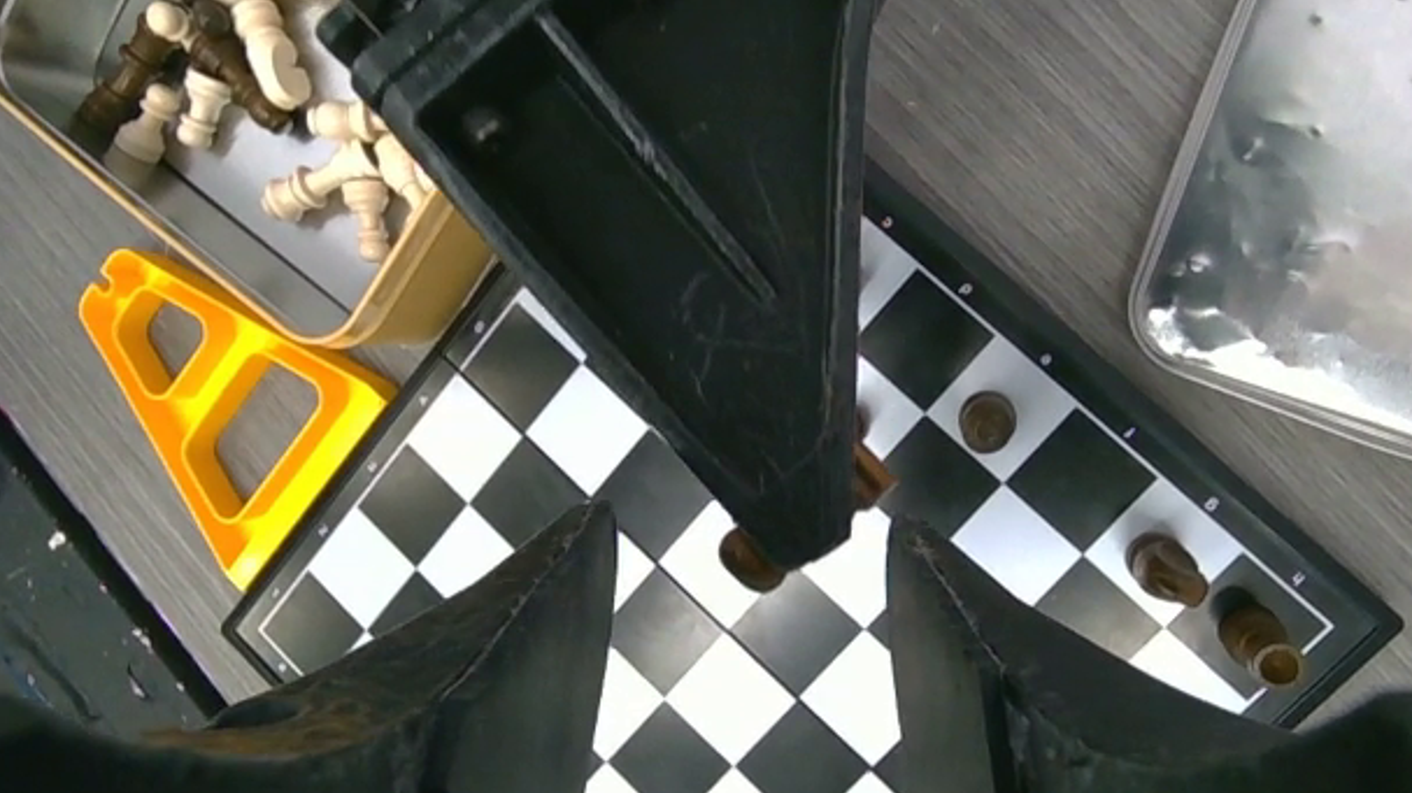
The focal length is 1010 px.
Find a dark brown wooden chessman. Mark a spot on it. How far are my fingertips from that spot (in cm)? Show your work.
Where the fingertips would meet: at (743, 535), depth ≈ 14.9 cm
Dark brown wooden chessman: at (110, 103), depth ≈ 36.8 cm
Ahead = object depth - fingertip depth = 36.8 - 14.9 = 21.9 cm
Right of the fingertips ≈ -23.8 cm
Down from the fingertips ≈ -13.4 cm
Straight-line distance = sqrt(ahead^2 + right^2 + down^2) = sqrt(21.9^2 + (-23.8)^2 + (-13.4)^2) = 35.0 cm
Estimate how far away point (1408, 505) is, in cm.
29.6
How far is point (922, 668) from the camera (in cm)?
11.1
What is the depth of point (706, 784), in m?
0.334
